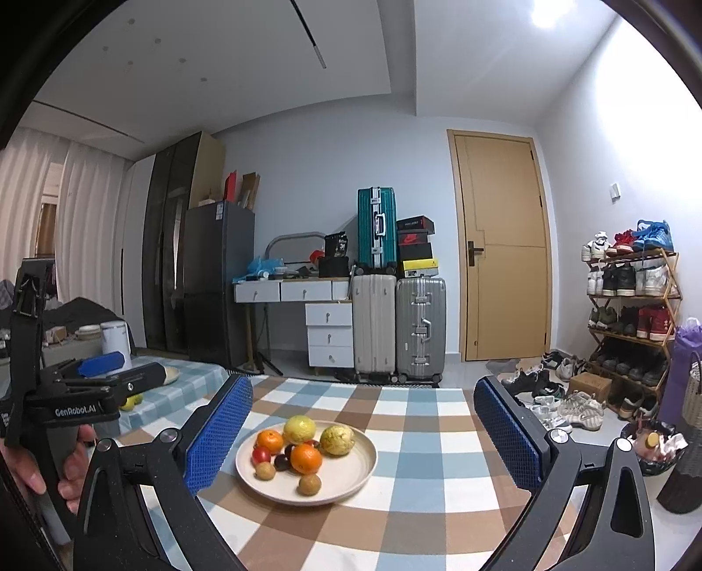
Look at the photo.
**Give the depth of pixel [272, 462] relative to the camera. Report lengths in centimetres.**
around 33 cm

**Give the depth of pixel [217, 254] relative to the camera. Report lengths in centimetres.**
around 201 cm

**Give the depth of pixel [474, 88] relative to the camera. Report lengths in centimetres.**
around 168 cm

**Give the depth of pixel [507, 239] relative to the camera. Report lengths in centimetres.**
around 224 cm

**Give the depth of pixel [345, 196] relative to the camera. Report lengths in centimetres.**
around 239 cm

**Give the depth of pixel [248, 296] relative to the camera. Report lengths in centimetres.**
around 201 cm

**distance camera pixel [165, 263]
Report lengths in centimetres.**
around 221 cm

